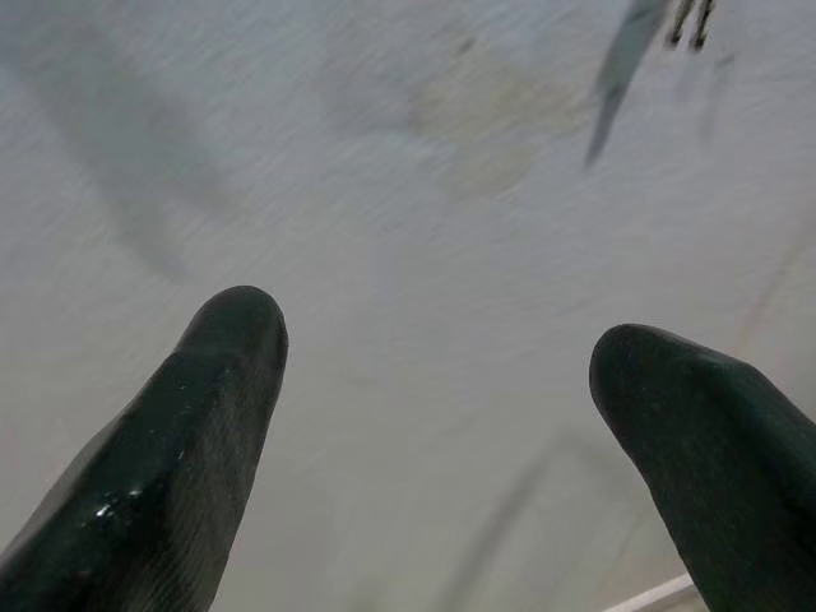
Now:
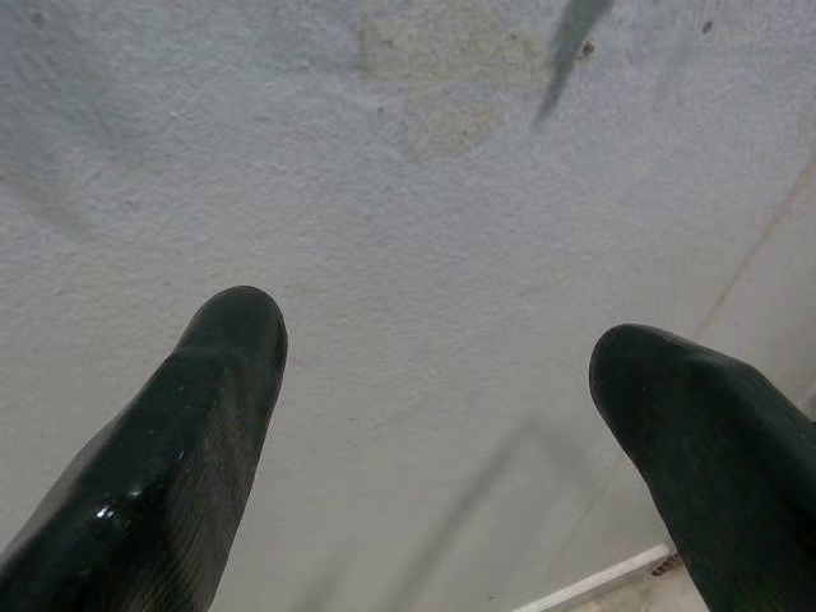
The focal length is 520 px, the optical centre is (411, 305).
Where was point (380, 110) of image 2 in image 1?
[430, 159]
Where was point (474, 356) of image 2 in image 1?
[516, 373]
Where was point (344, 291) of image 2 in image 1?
[398, 318]
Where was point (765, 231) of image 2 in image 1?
[794, 243]
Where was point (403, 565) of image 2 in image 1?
[450, 577]
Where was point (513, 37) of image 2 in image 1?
[546, 87]
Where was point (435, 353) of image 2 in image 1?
[479, 372]
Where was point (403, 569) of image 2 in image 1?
[450, 581]
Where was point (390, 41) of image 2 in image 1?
[440, 100]
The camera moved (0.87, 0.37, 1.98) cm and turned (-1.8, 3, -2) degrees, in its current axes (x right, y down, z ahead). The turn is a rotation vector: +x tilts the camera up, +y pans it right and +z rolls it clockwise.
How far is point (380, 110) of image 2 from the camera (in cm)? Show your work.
Match in image 1: (430, 159)
Lens distortion: small
With the camera's turn undone = (430, 159) rotated by (1.8, -3, 2) degrees = (408, 142)
Shift in y = 142 - 110 = 32 px
Pixels from centre = 142 - 305 = -163 px
Depth = (focal length · move down - pixels from centre · move ahead) / shift = (520 · 0.37 - (-163) · 1.98) / 32 = (192.4 - (-322.74)) / 32 = 515.14 / 32 = 16.1 cm
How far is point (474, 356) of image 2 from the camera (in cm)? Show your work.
Match in image 1: (516, 373)
Lens distortion: small
With the camera's turn undone = (516, 373) rotated by (1.8, -3, 2) degrees = (485, 359)
Shift in x = 485 - 474 = 11 px
Pixels from centre = 485 - 411 = 74 px
Depth = (focal length · move right - pixels from centre · move ahead) / shift = (520 · 0.87 - 74 · 1.98) / 11 = (452.4 - 146.52) / 11 = 305.88 / 11 = 27.8 cm
